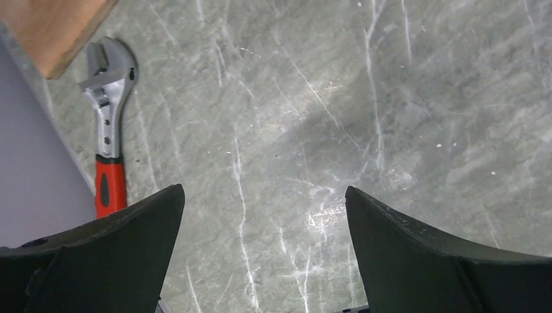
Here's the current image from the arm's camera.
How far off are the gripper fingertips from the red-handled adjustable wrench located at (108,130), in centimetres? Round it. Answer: That's about 24 cm.
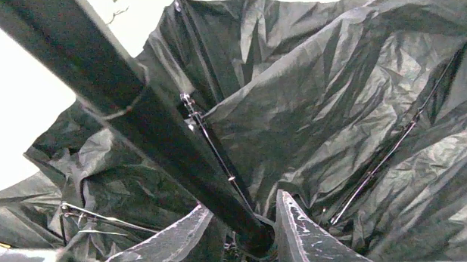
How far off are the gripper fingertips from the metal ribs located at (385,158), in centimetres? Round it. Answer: That's about 16 cm.
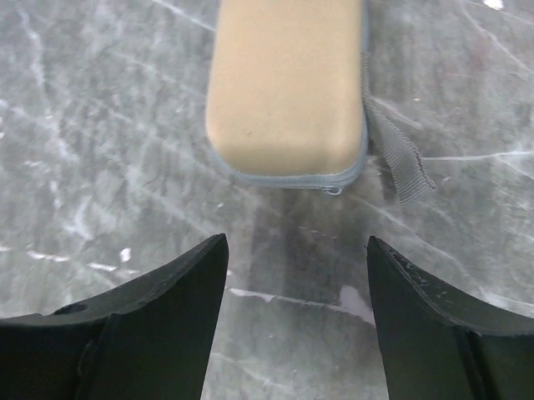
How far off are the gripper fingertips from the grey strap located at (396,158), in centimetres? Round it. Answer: That's about 6 cm.
